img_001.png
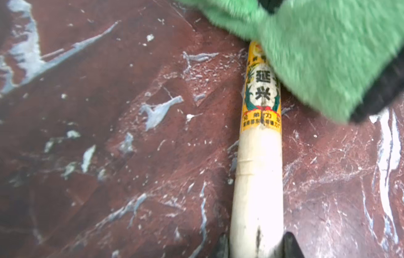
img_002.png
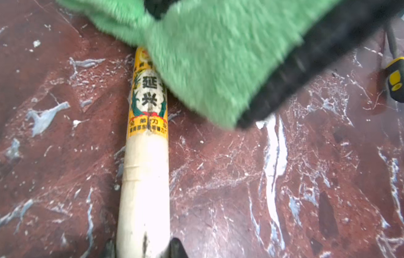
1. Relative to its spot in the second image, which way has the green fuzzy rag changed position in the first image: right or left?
right
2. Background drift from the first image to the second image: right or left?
left
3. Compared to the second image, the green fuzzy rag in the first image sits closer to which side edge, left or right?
right
